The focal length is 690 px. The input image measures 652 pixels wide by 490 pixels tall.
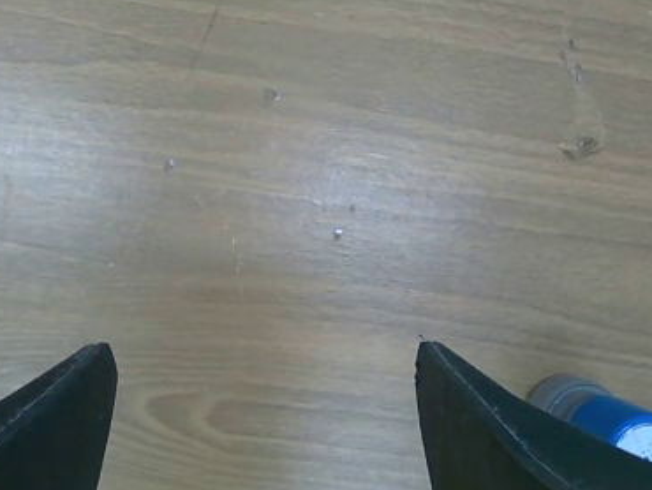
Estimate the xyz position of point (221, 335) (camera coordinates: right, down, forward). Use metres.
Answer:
(-0.041, 0.036, 0.268)

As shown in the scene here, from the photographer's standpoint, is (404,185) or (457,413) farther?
(404,185)

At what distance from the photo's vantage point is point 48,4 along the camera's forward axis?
0.264m

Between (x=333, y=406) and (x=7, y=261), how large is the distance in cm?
13.9

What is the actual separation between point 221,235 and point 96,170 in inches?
2.15

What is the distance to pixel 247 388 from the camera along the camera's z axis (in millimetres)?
269

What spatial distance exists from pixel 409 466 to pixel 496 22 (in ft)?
0.589

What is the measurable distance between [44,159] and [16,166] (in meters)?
0.011

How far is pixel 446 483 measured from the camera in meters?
0.119

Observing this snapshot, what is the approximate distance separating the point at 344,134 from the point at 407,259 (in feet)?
0.181

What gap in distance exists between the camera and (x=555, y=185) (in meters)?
0.281

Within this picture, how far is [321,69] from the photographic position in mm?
274

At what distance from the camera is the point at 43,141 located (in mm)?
263

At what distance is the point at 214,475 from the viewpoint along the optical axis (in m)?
0.267

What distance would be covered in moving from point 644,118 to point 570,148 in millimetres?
33

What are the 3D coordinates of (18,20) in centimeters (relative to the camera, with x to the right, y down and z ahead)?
(-11.9, -8.7, 26.3)

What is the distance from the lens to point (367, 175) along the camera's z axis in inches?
10.81

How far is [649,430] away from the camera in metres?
0.216

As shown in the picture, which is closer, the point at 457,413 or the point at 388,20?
the point at 457,413

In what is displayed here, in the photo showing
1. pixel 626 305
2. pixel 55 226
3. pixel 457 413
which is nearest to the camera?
pixel 457 413

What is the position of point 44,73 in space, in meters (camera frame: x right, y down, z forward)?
(-0.109, -0.066, 0.264)

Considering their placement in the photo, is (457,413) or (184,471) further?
(184,471)

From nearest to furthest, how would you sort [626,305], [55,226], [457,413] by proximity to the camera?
[457,413] → [55,226] → [626,305]
